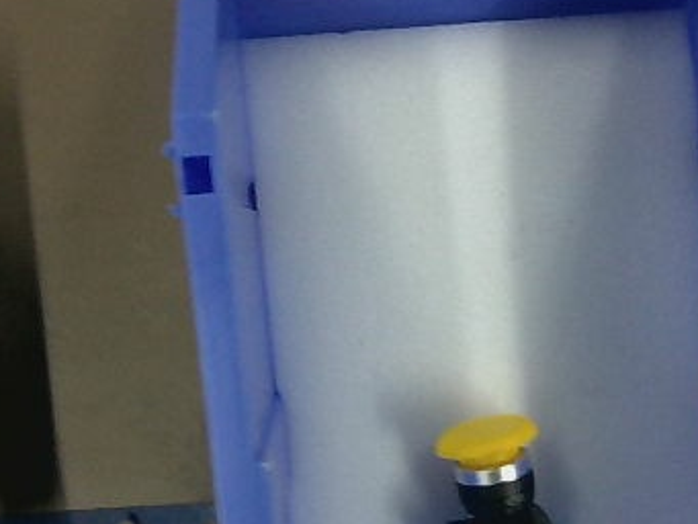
**What's the camera depth reading for pixel [361, 246]? Reply in plain English.**
I'd estimate 37.0cm.

**Estimate, in the real 3D scene, the distance from pixel [465, 205] to pixel [676, 453]. Reply in plain English.**
Around 13.0cm.

**Give me the depth of pixel [465, 205]. Reply in plain English.**
Roughly 37.2cm from the viewpoint.

**How far does pixel [473, 367] sit from pixel [473, 326]? Reply in plain English.**
Just about 1.6cm.

**How far off is pixel [353, 269] from whoever took this picture? Reply in plain English.**
Somewhere near 36.9cm.

**Could you tell me how far apart pixel [361, 246] and pixel [353, 269] really are? Reply in plain English.**
I'd say 0.9cm.

**Can you tell how far pixel [676, 453] is from the camera? Reply in plain English.**
The camera is 37.4cm from pixel [676, 453].

